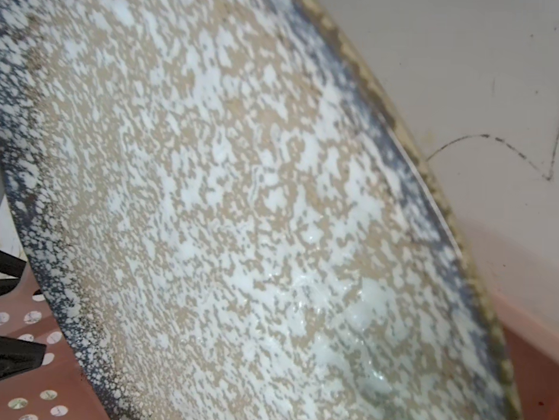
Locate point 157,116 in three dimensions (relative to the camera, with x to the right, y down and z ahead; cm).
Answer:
(-3.5, -2.7, 14.0)

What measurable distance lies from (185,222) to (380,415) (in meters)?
0.09

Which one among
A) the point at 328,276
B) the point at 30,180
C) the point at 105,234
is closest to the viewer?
the point at 328,276

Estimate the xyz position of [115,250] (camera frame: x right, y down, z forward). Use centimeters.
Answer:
(-6.8, 1.7, 20.1)

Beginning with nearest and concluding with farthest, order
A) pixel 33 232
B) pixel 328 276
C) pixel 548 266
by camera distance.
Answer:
pixel 328 276
pixel 548 266
pixel 33 232

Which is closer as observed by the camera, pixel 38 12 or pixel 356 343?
pixel 356 343

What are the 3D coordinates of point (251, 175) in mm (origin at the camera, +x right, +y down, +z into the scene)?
(-6, -9, 117)

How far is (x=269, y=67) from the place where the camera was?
9.6 cm

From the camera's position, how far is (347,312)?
109 mm

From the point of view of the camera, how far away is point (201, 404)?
0.619 ft

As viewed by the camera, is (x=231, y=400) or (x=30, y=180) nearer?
(x=231, y=400)

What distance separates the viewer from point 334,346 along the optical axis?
118 mm

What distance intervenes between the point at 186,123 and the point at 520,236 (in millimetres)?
132

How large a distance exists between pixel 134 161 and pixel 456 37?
0.480 ft

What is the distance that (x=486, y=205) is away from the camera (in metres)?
0.16

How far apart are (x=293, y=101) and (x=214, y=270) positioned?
7.4cm

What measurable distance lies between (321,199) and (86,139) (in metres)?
0.12

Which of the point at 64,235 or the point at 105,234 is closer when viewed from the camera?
the point at 105,234

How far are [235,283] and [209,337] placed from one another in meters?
0.04

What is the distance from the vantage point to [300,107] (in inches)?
3.72

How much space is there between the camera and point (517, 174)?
5.98 inches

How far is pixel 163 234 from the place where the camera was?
0.17 m

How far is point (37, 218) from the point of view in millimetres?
244
